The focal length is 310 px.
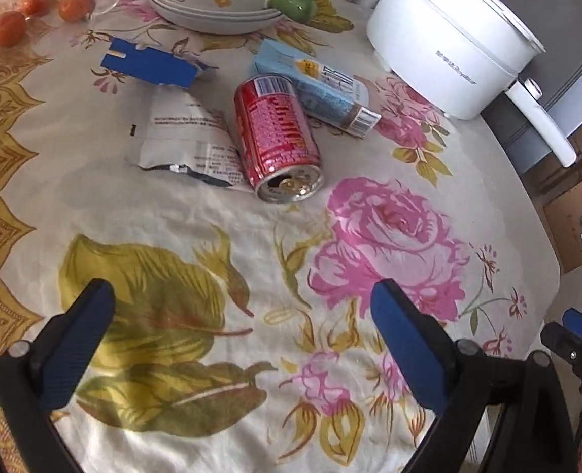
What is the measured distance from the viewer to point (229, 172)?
8.36 inches

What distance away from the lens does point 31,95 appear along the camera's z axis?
0.569ft

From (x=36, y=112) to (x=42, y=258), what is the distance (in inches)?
4.97

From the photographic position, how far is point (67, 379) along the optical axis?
6.6 centimetres

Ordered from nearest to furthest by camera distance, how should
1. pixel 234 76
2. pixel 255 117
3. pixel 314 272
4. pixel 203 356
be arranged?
pixel 203 356, pixel 255 117, pixel 314 272, pixel 234 76

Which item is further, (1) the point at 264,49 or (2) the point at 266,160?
(1) the point at 264,49

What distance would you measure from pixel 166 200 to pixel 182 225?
0.83 inches

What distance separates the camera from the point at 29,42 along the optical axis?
7.27 inches

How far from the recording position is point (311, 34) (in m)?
0.331

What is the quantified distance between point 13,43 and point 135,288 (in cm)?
29.1

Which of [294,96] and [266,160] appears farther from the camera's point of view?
[294,96]

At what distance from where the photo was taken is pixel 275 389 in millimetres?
180

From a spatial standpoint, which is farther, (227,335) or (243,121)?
(243,121)

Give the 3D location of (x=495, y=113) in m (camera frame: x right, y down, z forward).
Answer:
(0.440, -0.230, 0.514)

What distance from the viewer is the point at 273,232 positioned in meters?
0.217

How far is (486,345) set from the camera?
24.8cm

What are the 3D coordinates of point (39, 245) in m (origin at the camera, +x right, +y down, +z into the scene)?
(-0.156, 0.011, 0.150)

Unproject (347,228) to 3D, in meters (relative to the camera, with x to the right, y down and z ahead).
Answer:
(0.044, -0.005, 0.240)

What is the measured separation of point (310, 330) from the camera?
0.663ft

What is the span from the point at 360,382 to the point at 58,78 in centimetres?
34.4

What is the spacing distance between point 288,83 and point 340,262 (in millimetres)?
137

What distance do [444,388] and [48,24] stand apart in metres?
0.421

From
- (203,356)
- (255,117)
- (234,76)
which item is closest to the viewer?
(203,356)
